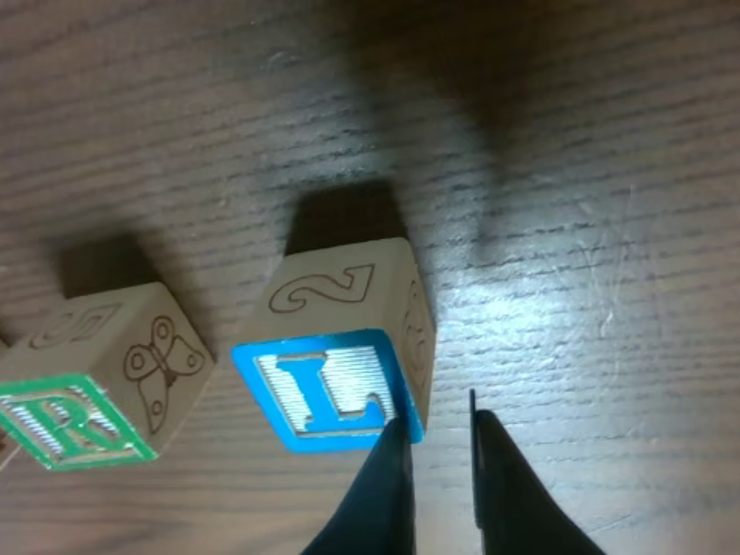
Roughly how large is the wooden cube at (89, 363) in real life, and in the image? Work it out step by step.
Actual size ~ 4.1 cm
Edges: (47, 319), (166, 445)
Size in the image = sqrt((166 - 47)**2 + (445 - 319)**2) = 173 px
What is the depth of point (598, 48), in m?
0.083
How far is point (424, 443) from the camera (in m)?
0.144
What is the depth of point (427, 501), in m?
0.161
